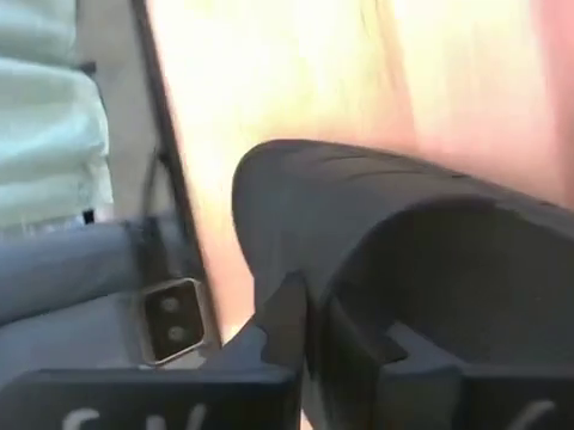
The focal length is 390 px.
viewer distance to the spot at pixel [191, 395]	0.034 metres
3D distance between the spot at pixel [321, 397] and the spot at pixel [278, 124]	0.140 metres
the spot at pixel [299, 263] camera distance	0.111 metres
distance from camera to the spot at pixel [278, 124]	0.199 metres
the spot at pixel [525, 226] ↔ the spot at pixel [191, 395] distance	0.125 metres
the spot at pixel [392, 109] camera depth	0.162 metres
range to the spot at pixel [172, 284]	0.235 metres
